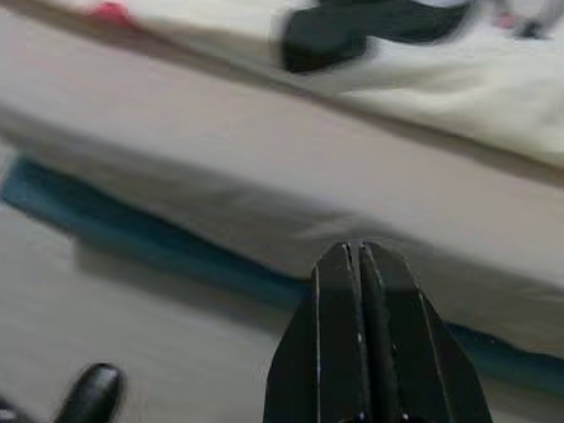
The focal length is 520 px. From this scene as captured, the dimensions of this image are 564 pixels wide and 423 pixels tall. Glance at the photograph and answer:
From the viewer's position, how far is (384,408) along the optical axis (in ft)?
0.229

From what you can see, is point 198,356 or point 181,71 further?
point 198,356

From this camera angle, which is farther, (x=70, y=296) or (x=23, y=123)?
(x=70, y=296)

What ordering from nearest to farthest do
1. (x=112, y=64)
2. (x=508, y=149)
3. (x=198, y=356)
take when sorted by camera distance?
(x=508, y=149)
(x=112, y=64)
(x=198, y=356)

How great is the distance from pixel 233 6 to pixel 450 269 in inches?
10.60

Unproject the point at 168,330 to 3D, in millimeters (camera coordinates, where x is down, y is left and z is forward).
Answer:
(188, 179, 830)

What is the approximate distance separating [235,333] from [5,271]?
382 millimetres

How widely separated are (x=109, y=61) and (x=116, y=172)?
9.7cm

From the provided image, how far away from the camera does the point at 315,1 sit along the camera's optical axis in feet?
1.296

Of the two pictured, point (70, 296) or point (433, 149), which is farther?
point (70, 296)

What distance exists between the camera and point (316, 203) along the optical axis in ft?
1.322

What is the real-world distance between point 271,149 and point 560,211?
0.220 meters

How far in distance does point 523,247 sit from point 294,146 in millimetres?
187

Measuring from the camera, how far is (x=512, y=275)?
0.385 meters

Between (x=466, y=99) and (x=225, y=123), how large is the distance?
183mm

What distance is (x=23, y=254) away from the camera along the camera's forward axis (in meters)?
0.858

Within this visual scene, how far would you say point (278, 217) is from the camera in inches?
16.75

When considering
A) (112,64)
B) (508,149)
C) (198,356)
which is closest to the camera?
(508,149)

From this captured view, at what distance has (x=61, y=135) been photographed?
44.7 centimetres

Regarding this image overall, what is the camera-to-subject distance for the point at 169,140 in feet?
1.368

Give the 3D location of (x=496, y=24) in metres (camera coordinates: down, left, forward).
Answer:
(-0.139, -0.159, 0.373)

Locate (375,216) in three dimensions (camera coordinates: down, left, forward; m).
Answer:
(0.004, -0.071, 0.392)

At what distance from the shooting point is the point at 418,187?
381mm
